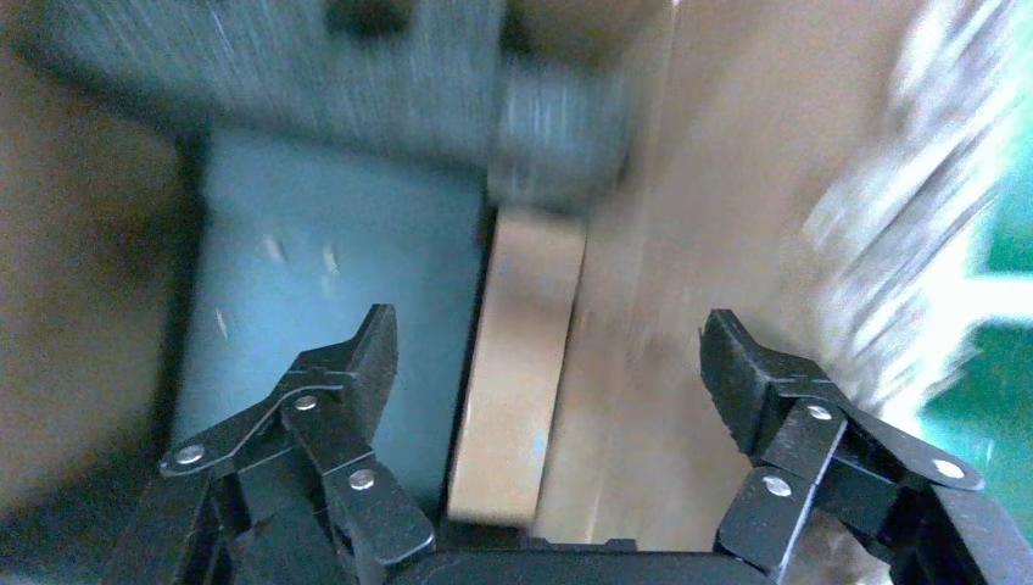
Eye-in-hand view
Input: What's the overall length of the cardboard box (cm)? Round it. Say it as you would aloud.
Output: nineteen centimetres
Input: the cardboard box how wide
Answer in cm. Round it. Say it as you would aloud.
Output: five centimetres
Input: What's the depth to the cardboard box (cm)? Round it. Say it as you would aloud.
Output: thirty-one centimetres
